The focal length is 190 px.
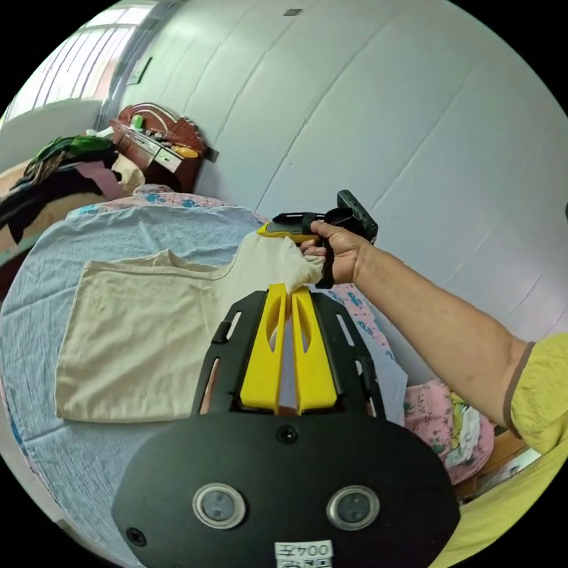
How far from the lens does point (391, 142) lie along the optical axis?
2.895ft

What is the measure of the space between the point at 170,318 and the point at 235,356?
0.485 metres

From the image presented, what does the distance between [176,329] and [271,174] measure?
51.87 inches

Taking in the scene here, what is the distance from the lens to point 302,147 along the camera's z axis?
1134 millimetres

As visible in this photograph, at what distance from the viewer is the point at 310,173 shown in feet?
3.917

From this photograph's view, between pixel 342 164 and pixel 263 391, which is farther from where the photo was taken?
pixel 342 164

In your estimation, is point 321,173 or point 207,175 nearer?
point 321,173

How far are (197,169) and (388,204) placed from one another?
1.699 meters

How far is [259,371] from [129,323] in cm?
49.5

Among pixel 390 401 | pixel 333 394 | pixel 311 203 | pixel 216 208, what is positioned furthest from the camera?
pixel 311 203

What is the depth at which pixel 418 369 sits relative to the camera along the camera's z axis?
1331 mm

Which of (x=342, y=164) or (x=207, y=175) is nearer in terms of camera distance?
(x=342, y=164)

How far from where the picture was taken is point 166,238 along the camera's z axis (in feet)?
2.180

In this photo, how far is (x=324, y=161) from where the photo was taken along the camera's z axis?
112.1 centimetres

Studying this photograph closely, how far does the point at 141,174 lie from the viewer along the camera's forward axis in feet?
4.441

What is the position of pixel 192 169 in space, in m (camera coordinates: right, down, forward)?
(-0.872, -1.097, 1.462)

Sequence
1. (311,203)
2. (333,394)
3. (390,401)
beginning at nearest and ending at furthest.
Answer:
(333,394), (390,401), (311,203)

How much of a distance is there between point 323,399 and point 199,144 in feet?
6.662

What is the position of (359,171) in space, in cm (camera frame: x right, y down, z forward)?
(50.0, -75.4, 105.4)

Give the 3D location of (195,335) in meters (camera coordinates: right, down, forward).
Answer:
(-0.241, 0.138, 0.464)

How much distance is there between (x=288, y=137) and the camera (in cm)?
113.7

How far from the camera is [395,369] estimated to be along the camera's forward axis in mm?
829

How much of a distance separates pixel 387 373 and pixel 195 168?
2184 millimetres
